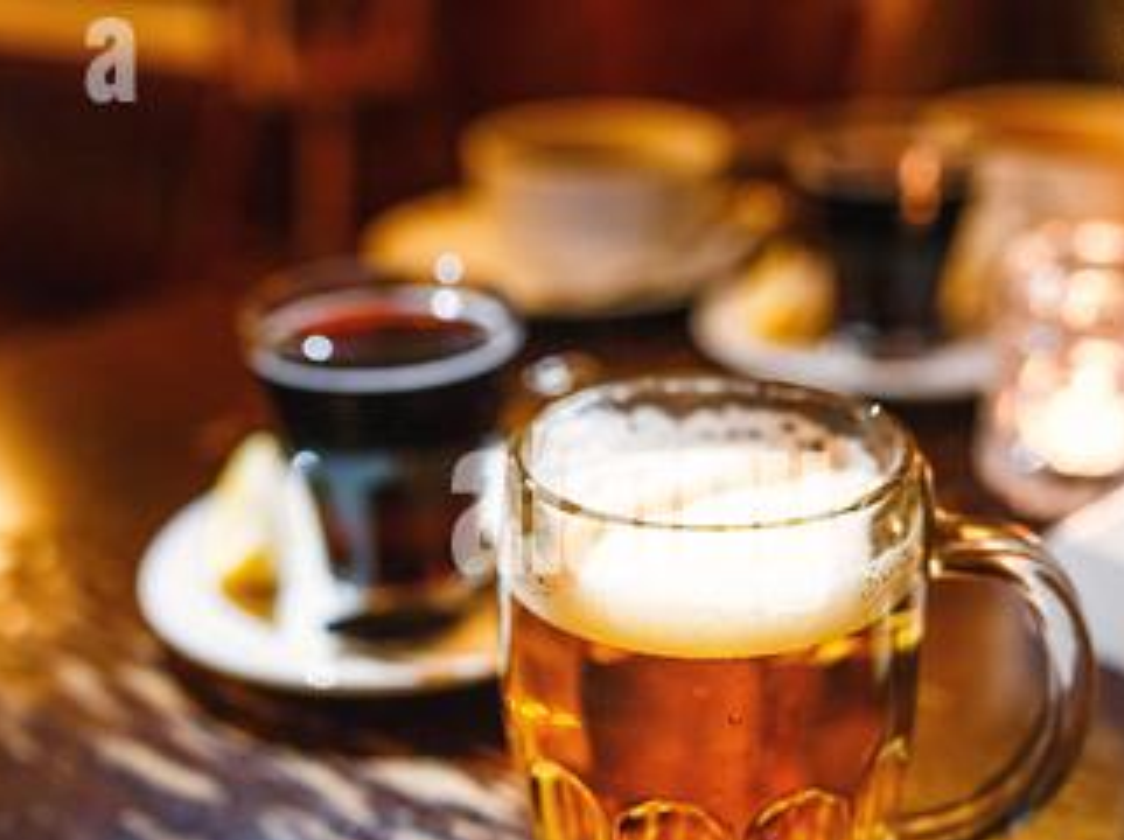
What distance separates the white coffee cup near (597,180) from the camera?
a) 103.6 cm
b) 60.0 cm
c) 34.8 cm
d) 178.8 cm
a) 103.6 cm

Say the depth of the glass candle holder near (1087,358).
a) 63.2 cm
b) 44.8 cm
c) 89.3 cm
c) 89.3 cm

Tell me which of the glass of dark drink near (383,425) and the beer mug near (747,663) is more distant from the lens.
a) the glass of dark drink
b) the beer mug
a) the glass of dark drink

What distance separates the point at (954,670) from the camera?
a) 76.7 cm
b) 147.7 cm
c) 39.8 cm
d) 20.7 cm
a) 76.7 cm

